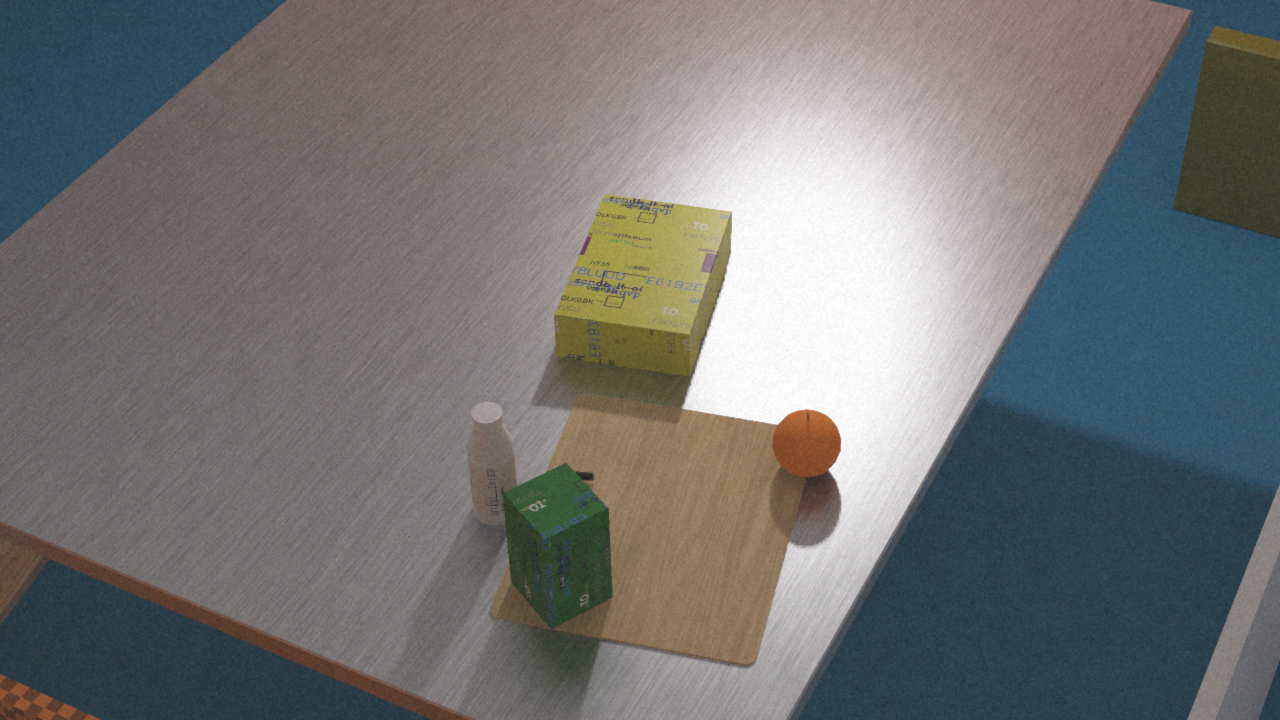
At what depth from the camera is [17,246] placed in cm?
235.7

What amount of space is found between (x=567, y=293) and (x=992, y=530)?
105.3cm

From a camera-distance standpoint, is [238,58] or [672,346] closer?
[672,346]

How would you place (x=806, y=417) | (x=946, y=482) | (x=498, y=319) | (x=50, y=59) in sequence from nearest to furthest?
(x=806, y=417) < (x=498, y=319) < (x=946, y=482) < (x=50, y=59)

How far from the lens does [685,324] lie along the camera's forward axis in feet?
7.02

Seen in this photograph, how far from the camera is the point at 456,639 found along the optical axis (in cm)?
190.4

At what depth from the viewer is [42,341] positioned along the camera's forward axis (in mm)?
2232

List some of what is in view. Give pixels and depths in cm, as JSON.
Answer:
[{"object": "bottle", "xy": [490, 462], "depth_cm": 195.2}]

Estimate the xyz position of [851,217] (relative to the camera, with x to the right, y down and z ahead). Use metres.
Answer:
(0.248, -0.167, 2.365)

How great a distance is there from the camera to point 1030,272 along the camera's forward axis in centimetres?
228.5

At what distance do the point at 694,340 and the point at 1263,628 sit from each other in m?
0.65

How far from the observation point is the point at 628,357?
2.17 m

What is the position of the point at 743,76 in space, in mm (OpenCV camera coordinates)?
(133, -363, 2585)

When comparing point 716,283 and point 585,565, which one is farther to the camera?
point 716,283

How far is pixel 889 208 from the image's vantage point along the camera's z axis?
93.57 inches

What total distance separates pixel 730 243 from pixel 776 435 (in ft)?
1.14

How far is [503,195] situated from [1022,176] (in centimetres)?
62.2

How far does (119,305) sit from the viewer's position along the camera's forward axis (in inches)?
89.55
